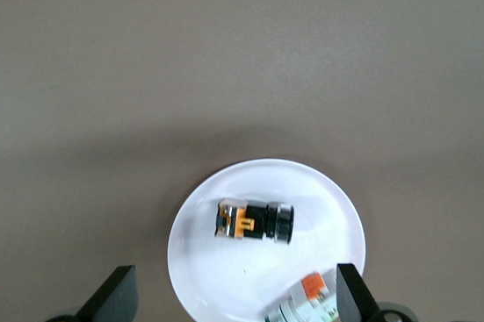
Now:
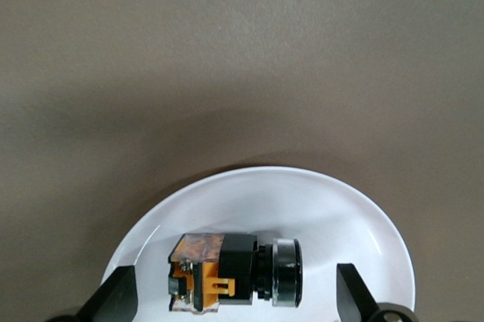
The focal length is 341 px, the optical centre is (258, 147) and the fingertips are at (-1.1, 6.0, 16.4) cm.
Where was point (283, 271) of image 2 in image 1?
[282, 221]
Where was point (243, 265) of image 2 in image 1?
[259, 214]
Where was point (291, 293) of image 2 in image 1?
[285, 235]
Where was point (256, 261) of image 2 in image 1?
[267, 214]
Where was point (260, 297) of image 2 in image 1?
[267, 236]
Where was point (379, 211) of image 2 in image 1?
[346, 197]
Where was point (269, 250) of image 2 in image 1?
[275, 210]
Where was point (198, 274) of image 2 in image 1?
[234, 215]
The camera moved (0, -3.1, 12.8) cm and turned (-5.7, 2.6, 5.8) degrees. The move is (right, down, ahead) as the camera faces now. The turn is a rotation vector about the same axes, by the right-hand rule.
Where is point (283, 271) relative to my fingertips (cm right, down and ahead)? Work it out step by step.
Same point in image 1: (282, 221)
Lens distortion: small
Without the rotation = (282, 221) rotated by (5.7, -2.6, -5.8) degrees = (272, 184)
Disparity in y = 184 - 271 = -87 px
Pixels from centre = 184 - 147 = 37 px
Depth = (focal length * move down - pixels from centre * move ahead) / disparity = (341 * (-3.1) - 37 * 12.8) / (-87) = (-1057.1 - 473.6) / (-87) = -1530.7 / (-87) = 17.6 cm
Right of the camera = (x - centre x) * depth / focal length = (283 - 258) * 17.6 / 341 = 1.3 cm
Down from the camera = (y - centre y) * depth / focal length = (271 - 147) * 17.6 / 341 = 6.4 cm
Offset = (right, down, depth) - fingertips = (1.3, 6.4, 17.6) - (-1.1, 6.0, 16.4) = (2.4, 0.4, 1.2) cm
Would closing now pinch that exact spot? maybe
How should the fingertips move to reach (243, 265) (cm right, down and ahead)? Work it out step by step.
Same point in image 1: (259, 214)
Lens distortion: small
Without the rotation = (259, 214) rotated by (5.7, -2.6, -5.8) degrees = (249, 180)
Disparity in y = 180 - 265 = -85 px
Pixels from centre = 180 - 147 = 33 px
Depth = (focal length * move down - pixels from centre * move ahead) / disparity = (341 * (-3.1) - 33 * 12.8) / (-85) = (-1057.1 - 422.4) / (-85) = -1479.5 / (-85) = 17.4 cm
Right of the camera = (x - centre x) * depth / focal length = (243 - 258) * 17.4 / 341 = -0.8 cm
Down from the camera = (y - centre y) * depth / focal length = (265 - 147) * 17.4 / 341 = 6.0 cm
Offset = (right, down, depth) - fingertips = (-0.8, 6.0, 17.4) - (-1.1, 6.0, 16.4) = (0.3, 0.0, 1.0) cm
Would closing now pinch that exact spot? maybe
